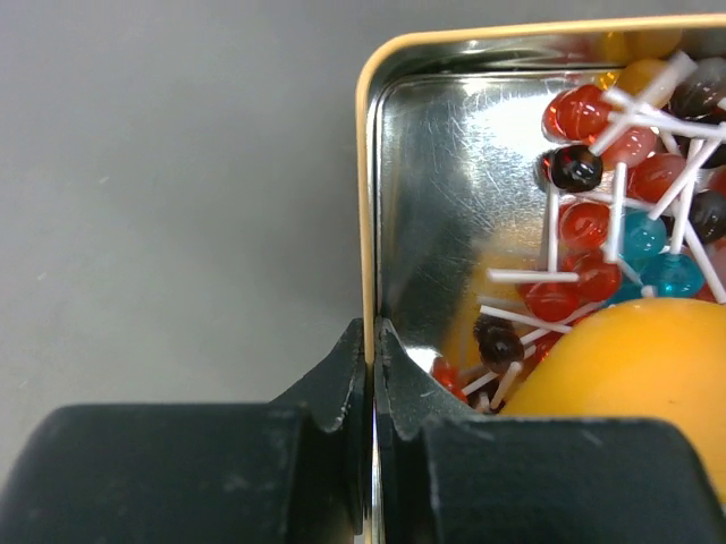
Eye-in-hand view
Q1. Please report the distance between the lens and the candies near (584, 227).
A1. The camera is 13.0 cm from the candies near (584, 227).

Q2. How far away from the viewer does the spot at (348, 93) sit?
A2. About 14.3 cm from the camera.

Q3. Judging from the image, how far is the candies near (584, 227) from the spot at (395, 317)?
A3. Roughly 6.6 cm in a straight line.

Q4. the depth at the spot at (429, 398)?
A4. Maybe 8.2 cm.

Q5. Would you say the spot at (131, 367) sits under 9.1 cm away from the camera? (Y/N)
A5. N.

Q6. Which of these two is further from the camera: the spot at (248, 17), the spot at (34, 160)?
A6. The spot at (34, 160) is more distant.

Q7. depth from camera for the spot at (395, 317)
A7. Approximately 15.3 cm.

Q8. What is the distance between the camera and the spot at (200, 265)?
A8. That's 16.9 cm.

